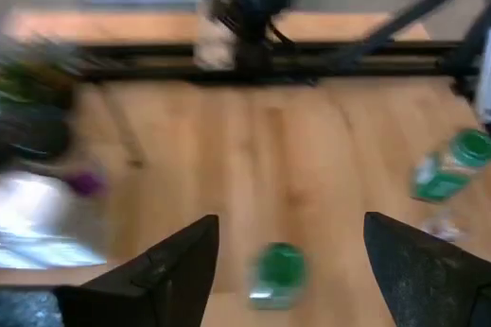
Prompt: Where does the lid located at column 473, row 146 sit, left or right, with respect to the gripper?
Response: Right

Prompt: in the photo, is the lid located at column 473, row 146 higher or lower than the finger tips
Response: Higher

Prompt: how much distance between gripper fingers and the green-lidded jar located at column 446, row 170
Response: About 31.6 centimeters

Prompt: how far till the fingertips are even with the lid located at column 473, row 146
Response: About 21.9 centimeters

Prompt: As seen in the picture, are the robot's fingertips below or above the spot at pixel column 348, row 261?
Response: Above

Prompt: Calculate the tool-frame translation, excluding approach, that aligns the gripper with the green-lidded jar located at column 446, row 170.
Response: Right 20.3 centimeters, down 6.2 centimeters

